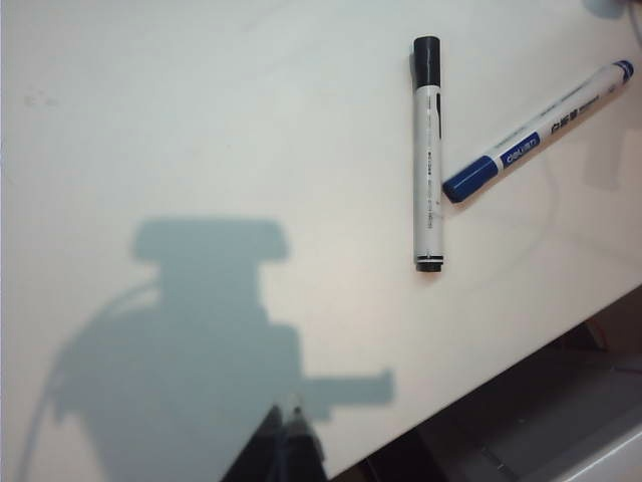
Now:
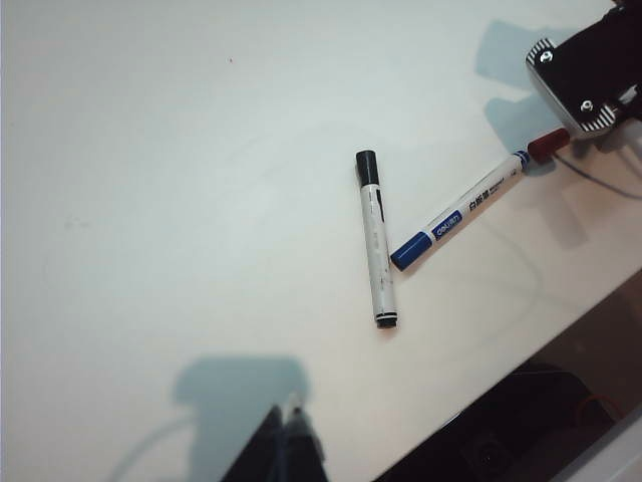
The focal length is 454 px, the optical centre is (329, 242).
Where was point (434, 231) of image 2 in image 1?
[503, 157]
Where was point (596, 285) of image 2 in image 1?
out of view
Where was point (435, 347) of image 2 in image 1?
[482, 299]
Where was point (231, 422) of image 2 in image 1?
[237, 363]
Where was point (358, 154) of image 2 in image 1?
[417, 40]
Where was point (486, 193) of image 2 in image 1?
[574, 113]
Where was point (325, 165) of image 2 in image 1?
[371, 51]
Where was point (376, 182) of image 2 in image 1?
[437, 83]
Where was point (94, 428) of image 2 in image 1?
[74, 358]
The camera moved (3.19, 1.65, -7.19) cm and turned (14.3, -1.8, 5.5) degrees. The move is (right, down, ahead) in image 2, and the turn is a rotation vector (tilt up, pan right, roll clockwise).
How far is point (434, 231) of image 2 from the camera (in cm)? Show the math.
Same point in image 1: (503, 157)
Lens distortion: small
Without the rotation = (503, 157) rotated by (-14.3, 1.8, -5.5) degrees = (512, 254)
Disparity in x = 512 - 434 = 78 px
Pixels from centre = 512 - 329 = 183 px
Depth = (focal length * move right - pixels from centre * move ahead) / disparity = (454 * 3.19 - 183 * (-7.19)) / 78 = (1448.26 - (-1315.77)) / 78 = 2764.03 / 78 = 35.4 cm
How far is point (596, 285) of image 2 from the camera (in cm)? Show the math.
Same point in image 1: out of view, so can't triangulate
Depth by eye ~ 35.3 cm
